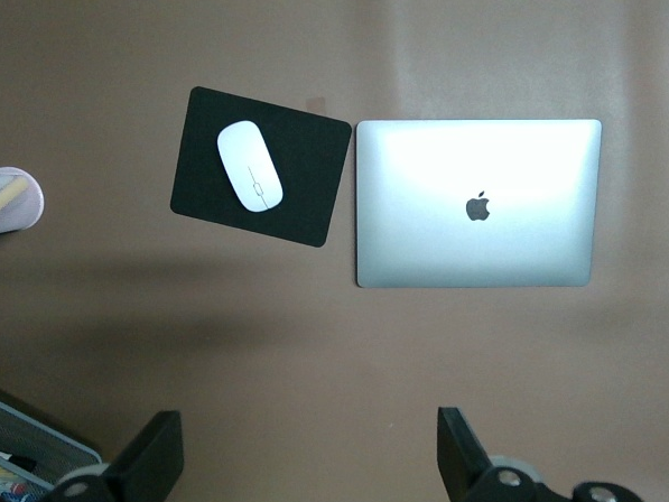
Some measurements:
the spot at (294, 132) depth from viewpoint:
54.5cm
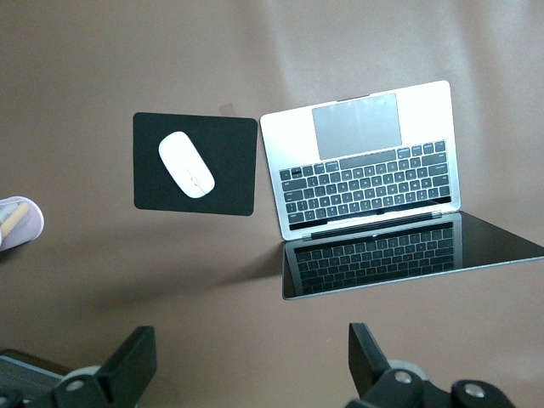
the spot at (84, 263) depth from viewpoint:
58.8cm
